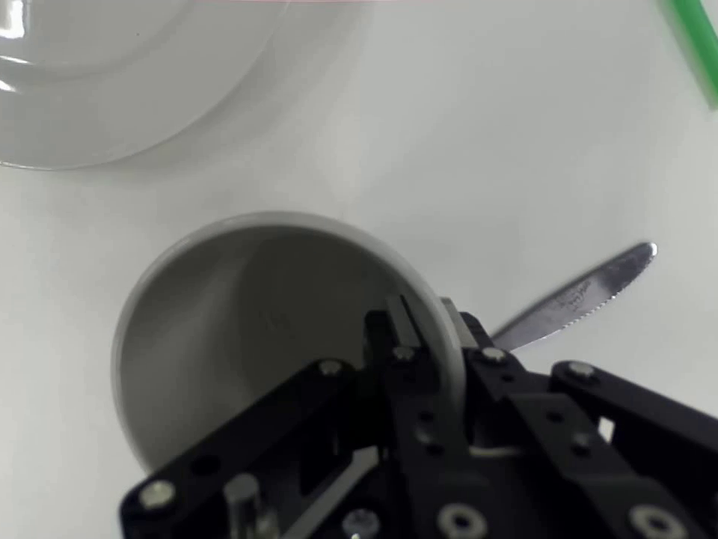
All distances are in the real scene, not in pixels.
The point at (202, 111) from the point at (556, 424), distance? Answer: About 18.7 cm.
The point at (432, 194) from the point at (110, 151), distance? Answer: About 15.1 cm.
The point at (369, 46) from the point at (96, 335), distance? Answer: About 20.7 cm.
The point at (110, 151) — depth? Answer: 22.4 cm or so.
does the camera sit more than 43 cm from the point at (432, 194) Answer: no
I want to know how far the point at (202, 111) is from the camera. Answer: 21.8 cm, roughly.
